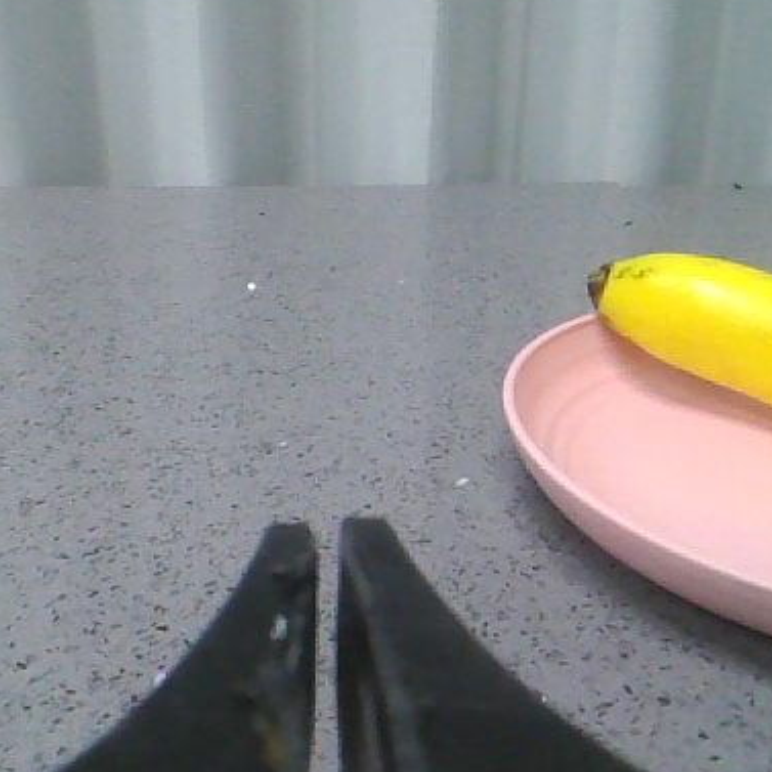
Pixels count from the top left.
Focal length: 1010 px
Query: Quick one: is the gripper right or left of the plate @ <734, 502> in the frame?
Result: left
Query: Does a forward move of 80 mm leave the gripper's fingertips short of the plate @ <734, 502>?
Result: yes
